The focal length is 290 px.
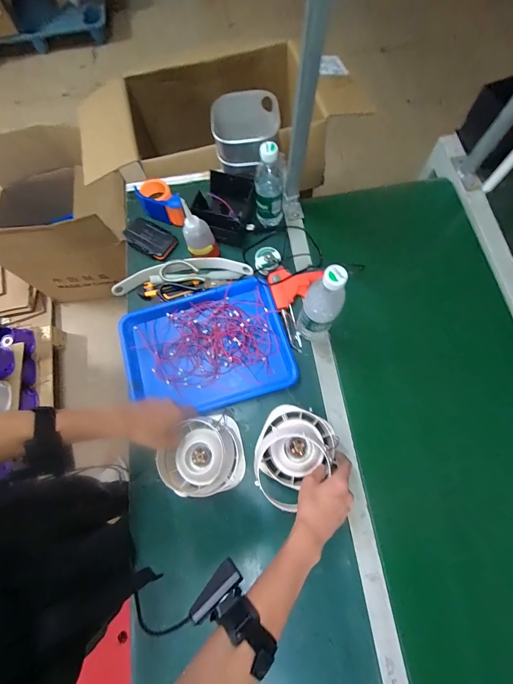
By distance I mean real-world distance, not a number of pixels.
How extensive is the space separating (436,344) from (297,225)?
0.486 metres

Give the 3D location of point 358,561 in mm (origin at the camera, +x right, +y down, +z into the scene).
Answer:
(175, 379, 505)

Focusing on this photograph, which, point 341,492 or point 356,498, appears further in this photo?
point 356,498

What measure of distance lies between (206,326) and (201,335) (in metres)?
0.023

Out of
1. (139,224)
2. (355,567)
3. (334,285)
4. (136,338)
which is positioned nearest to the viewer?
(334,285)

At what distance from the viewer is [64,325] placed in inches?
56.47

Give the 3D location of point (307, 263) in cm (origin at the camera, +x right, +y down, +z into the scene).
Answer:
(11.6, -17.8, 66.2)

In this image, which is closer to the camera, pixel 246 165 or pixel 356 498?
pixel 356 498

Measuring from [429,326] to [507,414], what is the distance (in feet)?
0.866

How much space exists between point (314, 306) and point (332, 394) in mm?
195

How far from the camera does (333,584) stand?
502 mm

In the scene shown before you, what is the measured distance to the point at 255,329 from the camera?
0.629 m

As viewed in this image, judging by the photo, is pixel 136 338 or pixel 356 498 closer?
pixel 356 498

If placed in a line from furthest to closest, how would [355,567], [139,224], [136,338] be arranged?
[139,224], [136,338], [355,567]

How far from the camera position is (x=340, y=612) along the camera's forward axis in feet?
1.595

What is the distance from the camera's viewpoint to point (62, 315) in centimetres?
143.2

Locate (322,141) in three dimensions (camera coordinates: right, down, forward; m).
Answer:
(0.190, -0.573, 0.839)

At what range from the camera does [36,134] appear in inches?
42.57

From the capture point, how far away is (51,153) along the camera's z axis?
3.763 feet

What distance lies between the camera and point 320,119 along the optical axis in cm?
78.5

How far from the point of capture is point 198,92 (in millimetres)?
1005

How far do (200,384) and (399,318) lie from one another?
575mm

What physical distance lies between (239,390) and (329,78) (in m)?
0.990
